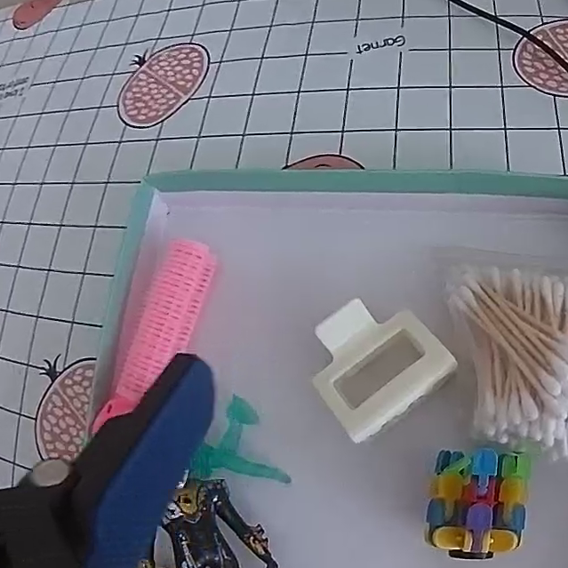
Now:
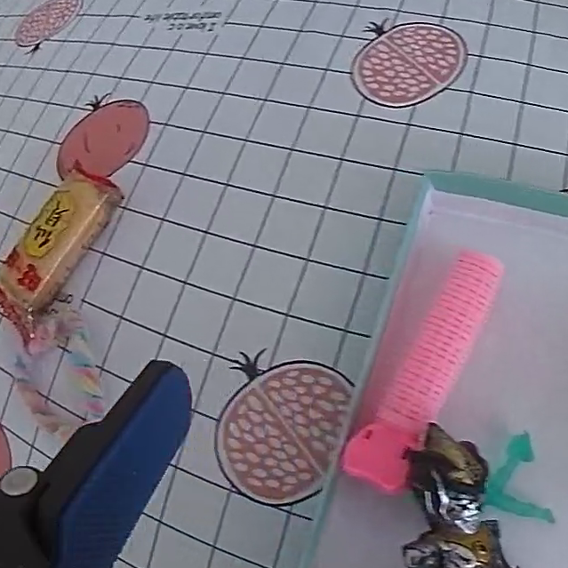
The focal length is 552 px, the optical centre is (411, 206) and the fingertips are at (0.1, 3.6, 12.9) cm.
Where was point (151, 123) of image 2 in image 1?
out of view
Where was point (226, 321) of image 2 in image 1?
[34, 336]
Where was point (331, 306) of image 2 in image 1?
[99, 309]
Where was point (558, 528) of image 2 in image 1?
[293, 487]
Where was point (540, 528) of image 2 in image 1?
[274, 487]
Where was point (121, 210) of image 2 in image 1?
out of view
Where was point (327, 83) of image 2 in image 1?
[99, 118]
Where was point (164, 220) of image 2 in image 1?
out of view
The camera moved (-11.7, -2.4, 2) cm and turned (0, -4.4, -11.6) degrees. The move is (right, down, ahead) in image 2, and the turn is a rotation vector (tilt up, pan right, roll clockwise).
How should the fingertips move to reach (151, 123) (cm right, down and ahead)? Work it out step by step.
In image 1: out of view, so can't triangulate
Depth by eye ≈ 30.6 cm
Right of the camera ≈ -15.8 cm
Down from the camera ≈ -5.1 cm
Offset = (right, down, depth) - fingertips = (-15.8, -5.1, 30.6) - (0.1, 3.6, 12.9) = (-15.9, -8.7, 17.7) cm
Between the fingers? no
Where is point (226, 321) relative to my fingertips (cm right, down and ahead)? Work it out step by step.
In image 1: (34, 336)
Lens distortion: too large to triangulate
Depth by eye ≈ 24.2 cm
Right of the camera ≈ -8.6 cm
Down from the camera ≈ 5.4 cm
Offset = (right, down, depth) - fingertips = (-8.6, 5.4, 24.2) - (0.1, 3.6, 12.9) = (-8.7, 1.8, 11.3) cm
Between the fingers? no
